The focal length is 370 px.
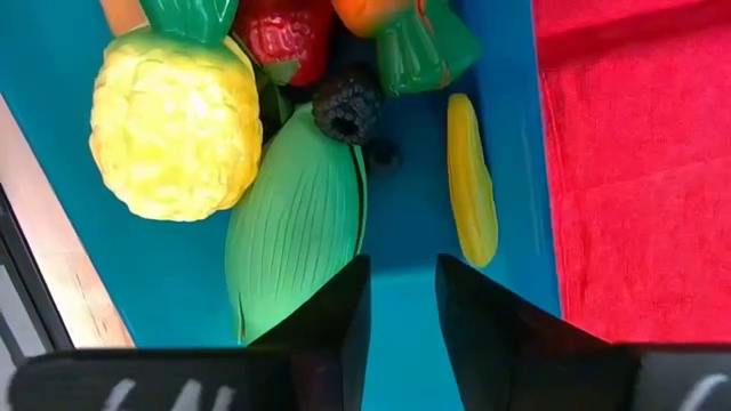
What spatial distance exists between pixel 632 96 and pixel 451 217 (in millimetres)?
75

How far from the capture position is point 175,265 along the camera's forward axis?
132 mm

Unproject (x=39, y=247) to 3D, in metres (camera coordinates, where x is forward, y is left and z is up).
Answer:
(0.197, 0.179, -0.022)

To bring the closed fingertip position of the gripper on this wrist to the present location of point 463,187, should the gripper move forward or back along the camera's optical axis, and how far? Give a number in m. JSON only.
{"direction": "forward", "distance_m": 0.023}

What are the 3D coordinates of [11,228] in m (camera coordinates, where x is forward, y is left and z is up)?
(0.195, 0.192, -0.012)

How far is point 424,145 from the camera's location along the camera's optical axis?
0.146m

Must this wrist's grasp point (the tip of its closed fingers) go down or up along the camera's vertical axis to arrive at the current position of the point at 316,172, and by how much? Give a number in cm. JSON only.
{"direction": "up", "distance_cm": 2.9}

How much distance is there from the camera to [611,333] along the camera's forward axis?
0.162 metres

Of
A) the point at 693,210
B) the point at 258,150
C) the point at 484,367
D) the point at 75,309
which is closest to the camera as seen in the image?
the point at 484,367

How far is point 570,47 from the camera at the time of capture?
122mm

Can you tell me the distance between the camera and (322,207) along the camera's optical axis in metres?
0.122

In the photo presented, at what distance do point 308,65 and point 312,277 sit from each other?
69 millimetres

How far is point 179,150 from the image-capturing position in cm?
9.5

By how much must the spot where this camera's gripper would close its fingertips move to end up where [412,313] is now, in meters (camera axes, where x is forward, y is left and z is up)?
(0.064, -0.008, -0.032)

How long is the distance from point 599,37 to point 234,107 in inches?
4.58

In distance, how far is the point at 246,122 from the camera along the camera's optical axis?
4.15 inches

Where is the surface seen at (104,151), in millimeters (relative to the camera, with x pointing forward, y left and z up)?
(96, 70, 14)

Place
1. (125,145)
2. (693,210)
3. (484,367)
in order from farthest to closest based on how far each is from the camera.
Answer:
(693,210) > (125,145) > (484,367)

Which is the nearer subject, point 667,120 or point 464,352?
point 464,352

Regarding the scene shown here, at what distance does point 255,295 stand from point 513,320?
8.5cm

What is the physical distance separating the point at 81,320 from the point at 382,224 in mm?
188

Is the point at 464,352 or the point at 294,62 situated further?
the point at 294,62

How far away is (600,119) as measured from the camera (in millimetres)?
126

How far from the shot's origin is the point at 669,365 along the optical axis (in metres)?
0.035

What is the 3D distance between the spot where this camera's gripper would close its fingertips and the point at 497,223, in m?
0.048

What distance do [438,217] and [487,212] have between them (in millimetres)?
26

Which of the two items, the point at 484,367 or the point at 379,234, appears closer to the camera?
the point at 484,367
